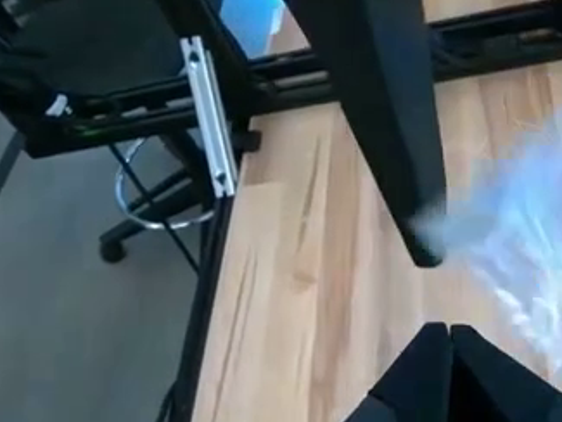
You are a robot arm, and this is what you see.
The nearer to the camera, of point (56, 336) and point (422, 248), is point (422, 248).
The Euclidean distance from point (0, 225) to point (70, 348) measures 0.64 m.
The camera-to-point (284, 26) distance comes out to 0.72 m.
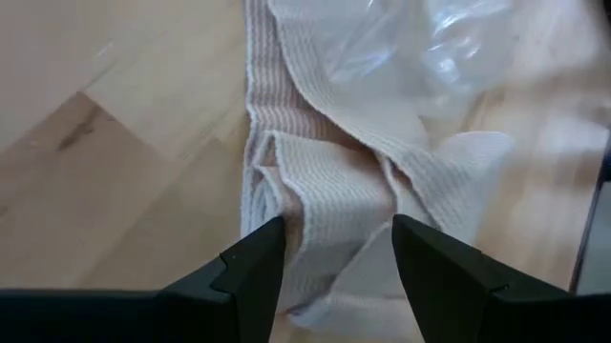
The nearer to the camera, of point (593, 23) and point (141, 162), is point (141, 162).
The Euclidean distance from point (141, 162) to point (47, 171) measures 0.03 m.
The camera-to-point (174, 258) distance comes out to 0.12 m.
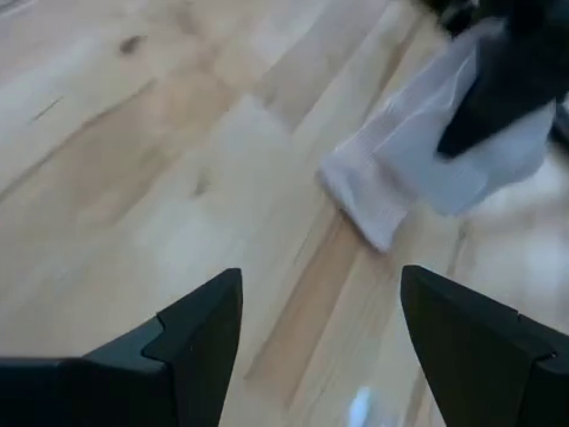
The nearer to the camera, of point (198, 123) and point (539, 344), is point (539, 344).
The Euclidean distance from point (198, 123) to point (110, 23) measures 0.08 m.
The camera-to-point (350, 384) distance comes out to 0.23 m.
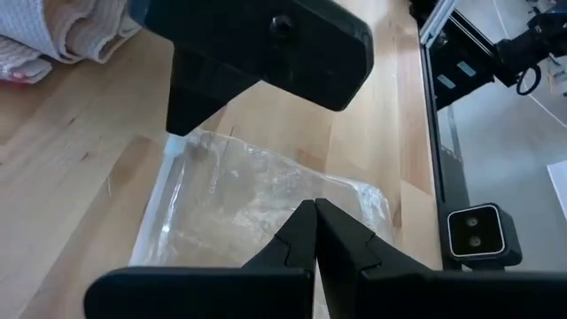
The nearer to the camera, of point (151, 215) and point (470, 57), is point (151, 215).
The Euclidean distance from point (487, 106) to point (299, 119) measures 2.96 m.
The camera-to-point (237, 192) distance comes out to 0.18 m.
